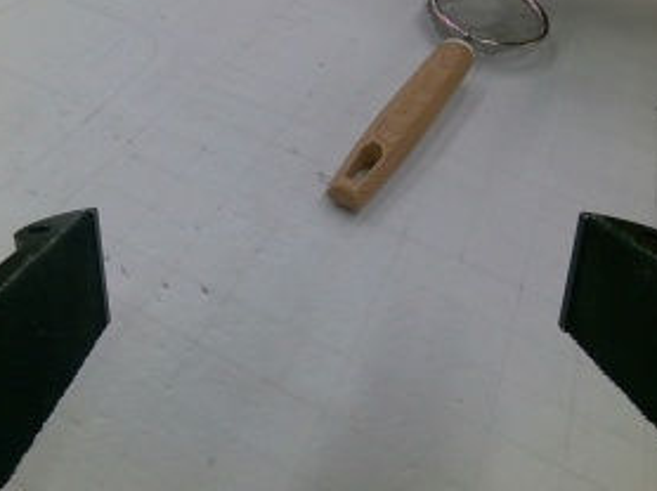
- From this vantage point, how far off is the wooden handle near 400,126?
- 23cm
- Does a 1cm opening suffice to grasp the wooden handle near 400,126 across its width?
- nope
